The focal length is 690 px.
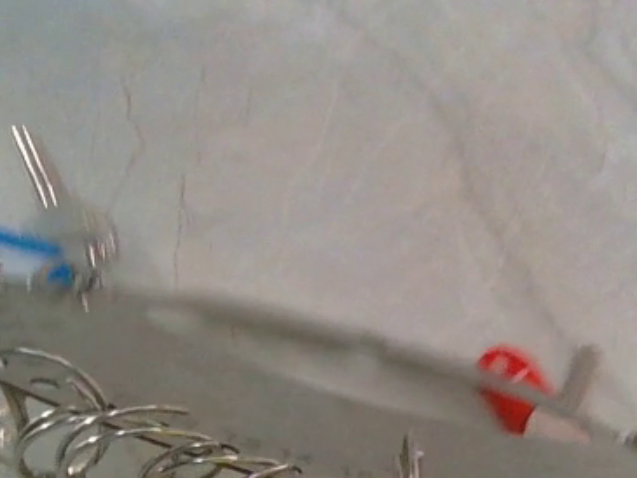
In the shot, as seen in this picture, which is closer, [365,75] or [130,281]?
[130,281]

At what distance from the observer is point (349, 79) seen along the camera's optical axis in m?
0.28

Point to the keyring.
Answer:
[377, 384]

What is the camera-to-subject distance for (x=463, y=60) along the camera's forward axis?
30.6 centimetres

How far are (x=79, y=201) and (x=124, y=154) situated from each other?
0.02 m

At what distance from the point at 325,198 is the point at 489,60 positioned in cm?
12.2

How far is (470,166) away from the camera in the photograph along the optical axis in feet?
0.88

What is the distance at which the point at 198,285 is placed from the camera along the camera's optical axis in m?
0.21

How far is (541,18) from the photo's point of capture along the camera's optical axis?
0.34 m

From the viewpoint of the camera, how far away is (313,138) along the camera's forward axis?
0.26m

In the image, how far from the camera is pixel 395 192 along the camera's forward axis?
25.0cm

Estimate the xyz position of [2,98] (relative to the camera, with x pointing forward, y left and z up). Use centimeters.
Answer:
(23.5, 9.9, 4.4)

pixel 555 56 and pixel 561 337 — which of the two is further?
pixel 555 56

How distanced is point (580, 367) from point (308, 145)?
4.87 inches

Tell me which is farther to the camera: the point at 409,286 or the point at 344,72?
the point at 344,72

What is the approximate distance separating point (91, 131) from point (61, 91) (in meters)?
0.02

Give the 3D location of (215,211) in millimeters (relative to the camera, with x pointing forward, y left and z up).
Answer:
(227, 32, 8)

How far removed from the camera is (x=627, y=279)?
0.823 ft
